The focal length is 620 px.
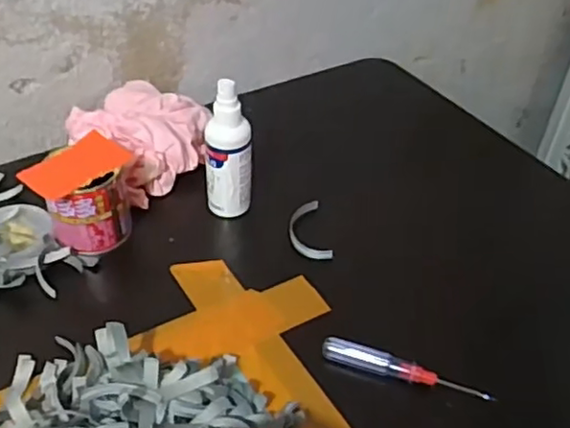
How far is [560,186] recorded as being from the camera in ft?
2.161

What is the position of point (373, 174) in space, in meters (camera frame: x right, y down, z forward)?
(0.109, -0.049, 0.777)

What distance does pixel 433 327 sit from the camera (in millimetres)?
749

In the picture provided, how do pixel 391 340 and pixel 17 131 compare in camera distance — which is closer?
pixel 17 131

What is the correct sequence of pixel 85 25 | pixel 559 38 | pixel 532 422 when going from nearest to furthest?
1. pixel 85 25
2. pixel 532 422
3. pixel 559 38

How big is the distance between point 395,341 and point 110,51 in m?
0.467

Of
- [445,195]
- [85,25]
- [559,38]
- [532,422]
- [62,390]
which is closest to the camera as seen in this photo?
[62,390]

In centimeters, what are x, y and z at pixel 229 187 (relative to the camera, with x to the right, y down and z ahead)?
(-4.8, -2.3, 54.3)

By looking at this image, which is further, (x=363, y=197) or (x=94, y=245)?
(x=363, y=197)

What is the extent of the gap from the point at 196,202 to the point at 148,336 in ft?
0.565

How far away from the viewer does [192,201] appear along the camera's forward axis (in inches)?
23.81

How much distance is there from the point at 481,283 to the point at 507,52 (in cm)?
42.9

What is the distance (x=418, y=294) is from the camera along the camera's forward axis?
766 millimetres

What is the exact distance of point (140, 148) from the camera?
576 millimetres

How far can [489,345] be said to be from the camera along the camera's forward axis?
2.348 feet

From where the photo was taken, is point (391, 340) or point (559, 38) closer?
point (391, 340)

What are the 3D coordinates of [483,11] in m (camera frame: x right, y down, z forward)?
(0.282, -0.288, 0.895)

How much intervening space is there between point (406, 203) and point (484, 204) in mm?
92

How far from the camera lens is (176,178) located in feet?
1.947

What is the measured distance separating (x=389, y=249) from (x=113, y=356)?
17.31 inches

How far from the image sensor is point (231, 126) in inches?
20.15

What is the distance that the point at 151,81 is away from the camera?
657mm

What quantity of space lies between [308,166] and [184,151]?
236 millimetres
